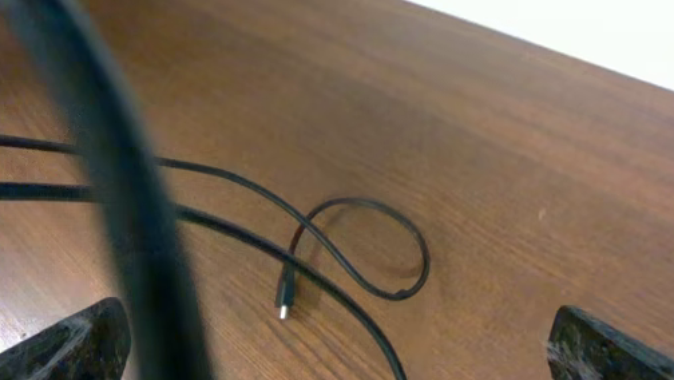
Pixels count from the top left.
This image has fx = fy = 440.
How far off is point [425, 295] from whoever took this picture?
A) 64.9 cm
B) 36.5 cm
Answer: B
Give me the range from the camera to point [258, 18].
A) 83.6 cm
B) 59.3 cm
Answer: B
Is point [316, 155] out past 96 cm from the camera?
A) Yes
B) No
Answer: B
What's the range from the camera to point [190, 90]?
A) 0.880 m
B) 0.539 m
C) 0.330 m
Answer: B
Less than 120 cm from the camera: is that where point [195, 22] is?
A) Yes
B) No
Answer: A
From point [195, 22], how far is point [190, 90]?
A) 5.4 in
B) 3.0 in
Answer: A
